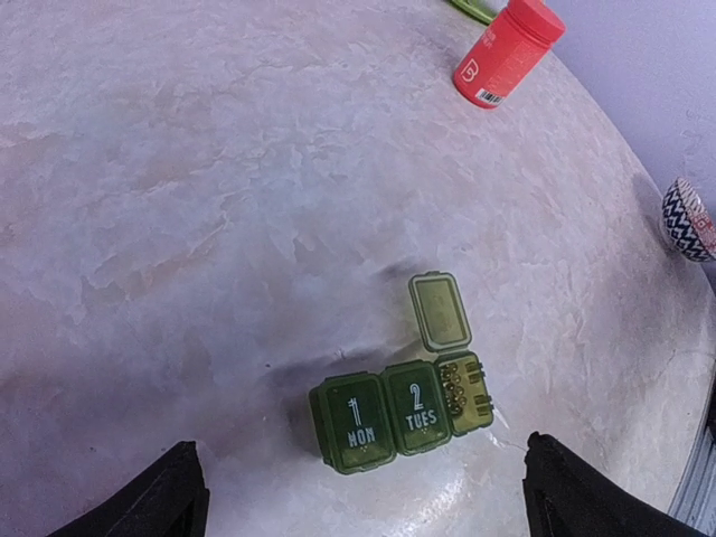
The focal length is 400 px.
1. depth from camera for the surface at (477, 326)
a. 45.3 centimeters
b. 22.8 centimeters
c. 32.1 centimeters
b
2. Is the surface at (614, 461) nearer the camera than the surface at (327, 415) is?
a. No
b. Yes
a
3. From this vantage point, how far off is the surface at (561, 452)?
a. 16.2 centimeters
b. 23.3 centimeters
c. 11.2 centimeters
d. 7.8 centimeters
d
4. What distance separates the surface at (519, 130) from the camera?
a. 56.2 centimeters
b. 34.2 centimeters
b
5. How much distance lies between the surface at (398, 274) and the surface at (327, 415), point to point?
a. 9.6 centimeters
b. 2.7 centimeters
c. 5.1 centimeters
d. 18.1 centimeters
a
6. I'd like the distance from the camera to the surface at (520, 329).
a. 39.0 centimeters
b. 14.9 centimeters
c. 24.1 centimeters
c
